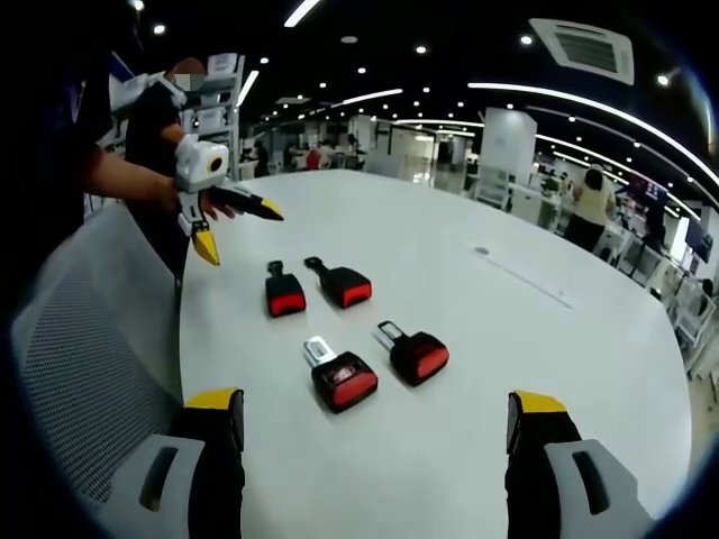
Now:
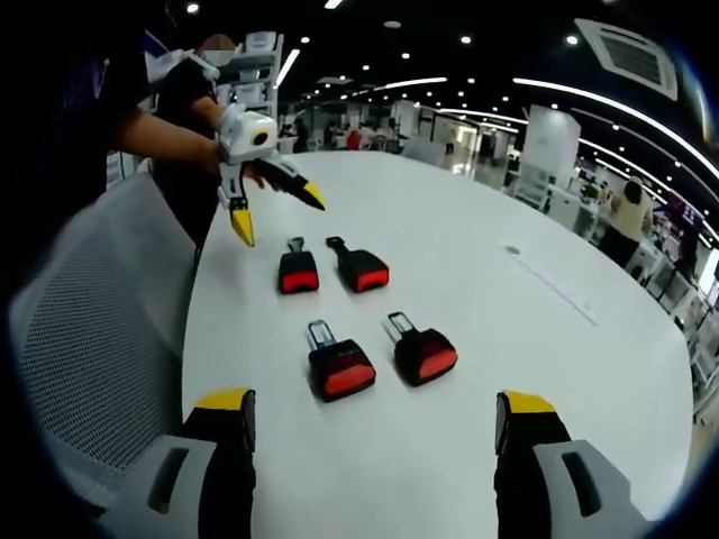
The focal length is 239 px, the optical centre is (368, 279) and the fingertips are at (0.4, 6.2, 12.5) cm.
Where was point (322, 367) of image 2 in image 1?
[326, 381]
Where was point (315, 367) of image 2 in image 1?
[318, 382]
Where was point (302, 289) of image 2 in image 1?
[291, 310]
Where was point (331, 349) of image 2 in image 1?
[331, 363]
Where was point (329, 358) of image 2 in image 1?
[331, 372]
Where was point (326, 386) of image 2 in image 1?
[333, 398]
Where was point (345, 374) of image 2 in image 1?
[349, 383]
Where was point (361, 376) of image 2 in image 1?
[364, 384]
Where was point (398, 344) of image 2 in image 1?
[392, 350]
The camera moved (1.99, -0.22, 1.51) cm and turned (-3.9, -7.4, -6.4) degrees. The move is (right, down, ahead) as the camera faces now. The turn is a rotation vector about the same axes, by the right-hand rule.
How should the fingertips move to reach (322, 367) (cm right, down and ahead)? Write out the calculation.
In image 1: (326, 381)
Lens distortion: small
With the camera's turn undone = (326, 381) rotated by (3.9, 7.4, 6.4) degrees = (348, 357)
Disparity in x = 348 - 322 = 26 px
Pixels from centre = 348 - 368 = -20 px
Depth = (focal length * move right - pixels from centre * move ahead) / disparity = (239 * 1.99 - (-20) * 1.51) / 26 = (475.61 - (-30.2)) / 26 = 505.81 / 26 = 19.5 cm
Right of the camera ~ -4.0 cm
Down from the camera ~ 7.7 cm
Offset = (right, down, depth) - fingertips = (-4.0, 7.7, 19.5) - (0.4, 6.2, 12.5) = (-4.4, 1.5, 7.0) cm
Is that point where the fingertips would close? no
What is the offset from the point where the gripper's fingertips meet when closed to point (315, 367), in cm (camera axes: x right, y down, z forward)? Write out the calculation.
In image 1: (318, 382)
Lens distortion: small
With the camera's turn undone = (318, 382) rotated by (3.9, 7.4, 6.4) degrees = (341, 357)
Disparity in x = 341 - 315 = 26 px
Pixels from centre = 341 - 368 = -27 px
Depth = (focal length * move right - pixels from centre * move ahead) / disparity = (239 * 1.99 - (-27) * 1.51) / 26 = (475.61 - (-40.77)) / 26 = 516.38 / 26 = 19.9 cm
Right of the camera ~ -4.8 cm
Down from the camera ~ 7.9 cm
Offset = (right, down, depth) - fingertips = (-4.8, 7.9, 19.9) - (0.4, 6.2, 12.5) = (-5.2, 1.7, 7.4) cm
Is that point where the fingertips would close? no
